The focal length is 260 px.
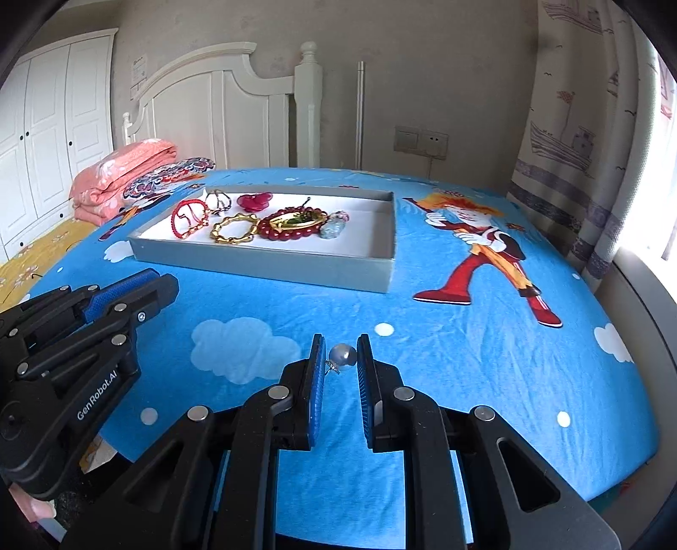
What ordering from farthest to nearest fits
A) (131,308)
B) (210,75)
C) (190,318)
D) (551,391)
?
(210,75) → (190,318) → (551,391) → (131,308)

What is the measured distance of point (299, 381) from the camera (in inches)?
3.28

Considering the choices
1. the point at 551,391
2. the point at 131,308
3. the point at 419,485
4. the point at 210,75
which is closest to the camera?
the point at 419,485

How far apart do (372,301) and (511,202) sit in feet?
1.609

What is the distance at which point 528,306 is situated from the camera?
7.65 inches

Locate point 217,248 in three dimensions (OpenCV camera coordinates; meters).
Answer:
(-0.106, -0.027, 0.205)

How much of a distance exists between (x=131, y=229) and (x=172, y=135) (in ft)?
3.605

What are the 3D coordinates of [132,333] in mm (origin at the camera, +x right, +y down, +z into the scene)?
(-89, 23, 83)

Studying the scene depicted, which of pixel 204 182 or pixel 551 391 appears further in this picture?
pixel 204 182

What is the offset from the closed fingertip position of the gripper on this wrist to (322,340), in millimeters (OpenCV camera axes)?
(-9, -10, -16)

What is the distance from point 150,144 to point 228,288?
49.44 inches

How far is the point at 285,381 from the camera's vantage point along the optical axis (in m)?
0.083

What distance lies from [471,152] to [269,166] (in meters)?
0.731

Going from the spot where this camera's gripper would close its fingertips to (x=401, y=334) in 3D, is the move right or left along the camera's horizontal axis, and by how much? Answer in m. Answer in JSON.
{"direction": "right", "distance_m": 0.040}

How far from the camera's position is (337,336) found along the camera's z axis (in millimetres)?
171

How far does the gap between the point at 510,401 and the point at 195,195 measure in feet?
1.429

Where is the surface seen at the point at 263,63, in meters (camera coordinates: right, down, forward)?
(-0.298, -0.838, 0.717)

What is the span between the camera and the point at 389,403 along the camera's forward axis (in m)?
0.073

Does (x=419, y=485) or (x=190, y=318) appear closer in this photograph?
(x=419, y=485)

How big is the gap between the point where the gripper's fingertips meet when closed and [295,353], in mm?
42

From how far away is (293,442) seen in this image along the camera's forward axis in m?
0.061

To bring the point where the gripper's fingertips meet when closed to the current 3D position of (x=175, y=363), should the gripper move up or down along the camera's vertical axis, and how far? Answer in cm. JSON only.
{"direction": "down", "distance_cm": 1.9}

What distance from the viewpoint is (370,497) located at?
88 millimetres

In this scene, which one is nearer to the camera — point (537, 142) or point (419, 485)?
point (419, 485)

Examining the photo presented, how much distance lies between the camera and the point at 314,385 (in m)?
0.080

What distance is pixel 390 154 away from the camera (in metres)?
0.781

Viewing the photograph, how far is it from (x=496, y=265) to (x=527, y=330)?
0.097 metres
